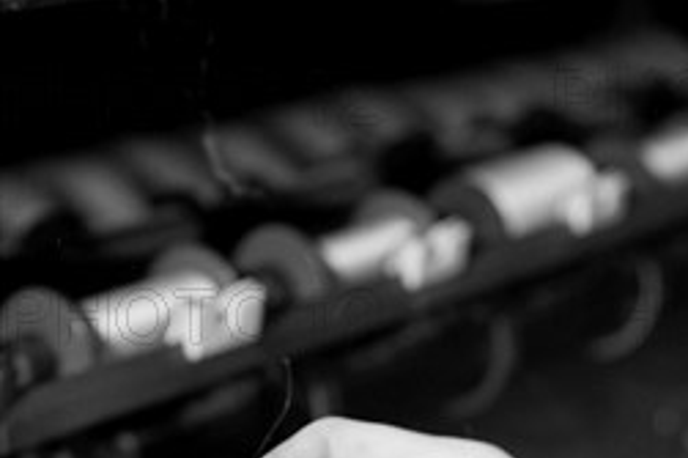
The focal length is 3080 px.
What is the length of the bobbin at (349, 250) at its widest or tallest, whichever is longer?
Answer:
Approx. 0.09 metres
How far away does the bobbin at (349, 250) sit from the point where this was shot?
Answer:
Approx. 1.28 metres
